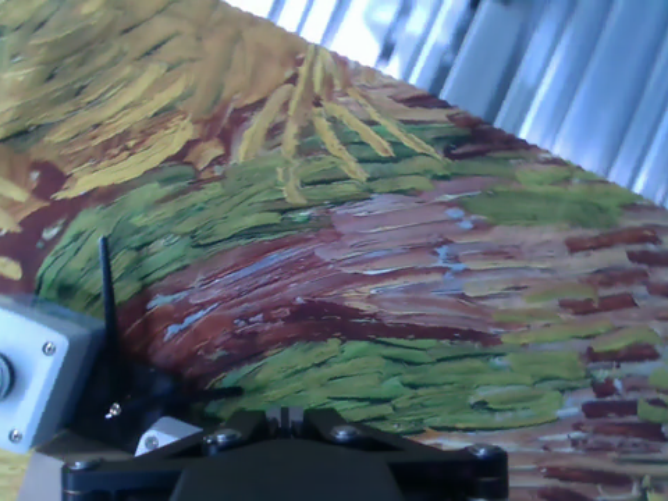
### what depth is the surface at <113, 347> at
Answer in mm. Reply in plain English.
Around 396 millimetres.

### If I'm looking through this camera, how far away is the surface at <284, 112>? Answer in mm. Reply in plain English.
The surface at <284, 112> sits about 402 millimetres away.

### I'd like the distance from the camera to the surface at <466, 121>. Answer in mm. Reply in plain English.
Estimated at 399 millimetres.

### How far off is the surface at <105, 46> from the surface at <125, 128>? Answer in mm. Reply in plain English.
~57 millimetres

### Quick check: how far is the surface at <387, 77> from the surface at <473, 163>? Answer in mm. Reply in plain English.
About 77 millimetres, straight-line.

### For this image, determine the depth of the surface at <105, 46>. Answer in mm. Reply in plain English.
Roughly 405 millimetres.

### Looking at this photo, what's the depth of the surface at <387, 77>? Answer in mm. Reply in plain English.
Estimated at 402 millimetres.

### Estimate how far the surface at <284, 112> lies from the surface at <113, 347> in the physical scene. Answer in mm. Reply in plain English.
Around 187 millimetres.

